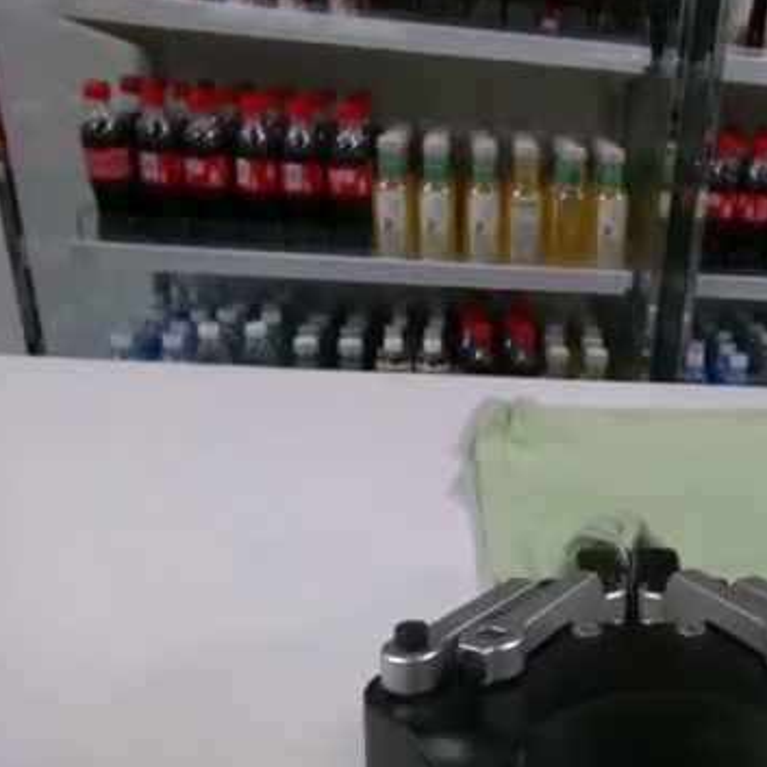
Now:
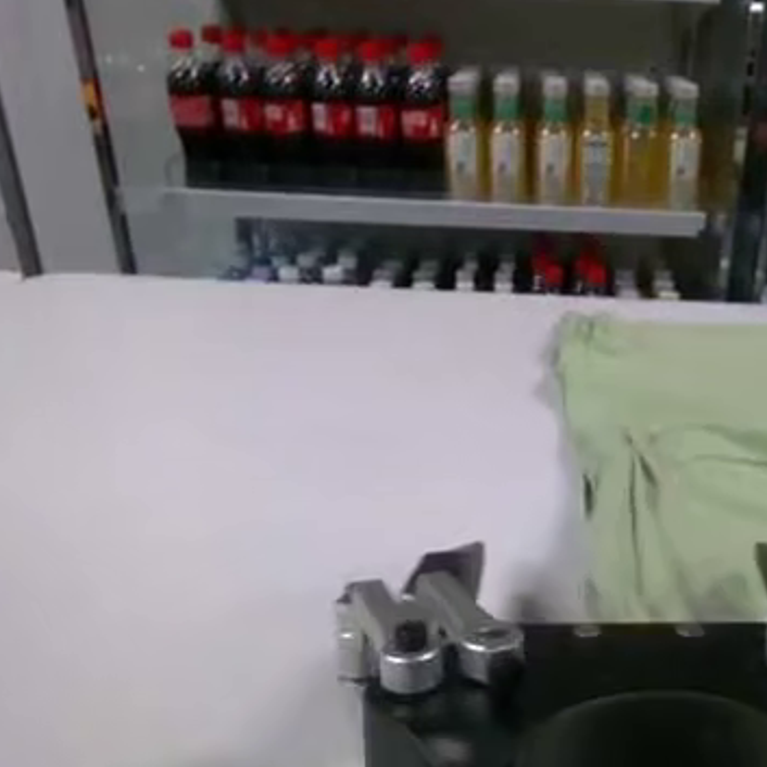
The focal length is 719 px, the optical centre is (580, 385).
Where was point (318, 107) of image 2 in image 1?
[242, 162]
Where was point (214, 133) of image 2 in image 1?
[130, 186]
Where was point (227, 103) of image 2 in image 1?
[145, 156]
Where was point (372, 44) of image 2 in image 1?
[299, 100]
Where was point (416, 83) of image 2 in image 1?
[343, 141]
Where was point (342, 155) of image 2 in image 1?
[266, 210]
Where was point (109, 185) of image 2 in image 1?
[12, 235]
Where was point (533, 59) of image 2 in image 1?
[464, 119]
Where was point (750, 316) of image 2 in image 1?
[668, 397]
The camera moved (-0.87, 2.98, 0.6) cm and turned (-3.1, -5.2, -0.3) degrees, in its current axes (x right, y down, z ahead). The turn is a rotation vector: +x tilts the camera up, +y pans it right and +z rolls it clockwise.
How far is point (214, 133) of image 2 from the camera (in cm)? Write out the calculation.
In image 1: (130, 186)
Lens distortion: small
With the camera's turn undone = (130, 186) rotated by (3.1, 5.2, 0.3) degrees = (211, 153)
Shift in y = 153 − 133 = 20 px
Pixels from centre = 153 − 385 = -232 px
Depth = (focal length × move down − pixels from centre × move ahead) / shift = (719 × 2.98 − (-232) × 0.6) / 20 = (2142.62 − (-139.2)) / 20 = 2281.82 / 20 = 114.1 cm
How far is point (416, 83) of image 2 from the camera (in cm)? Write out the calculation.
In image 1: (343, 141)
Lens distortion: small
With the camera's turn undone = (343, 141) rotated by (3.1, 5.2, 0.3) degrees = (411, 103)
Shift in y = 103 − 83 = 20 px
Pixels from centre = 103 − 385 = -282 px
Depth = (focal length × move down − pixels from centre × move ahead) / shift = (719 × 2.98 − (-282) × 0.6) / 20 = (2142.62 − (-169.2)) / 20 = 2311.82 / 20 = 115.6 cm
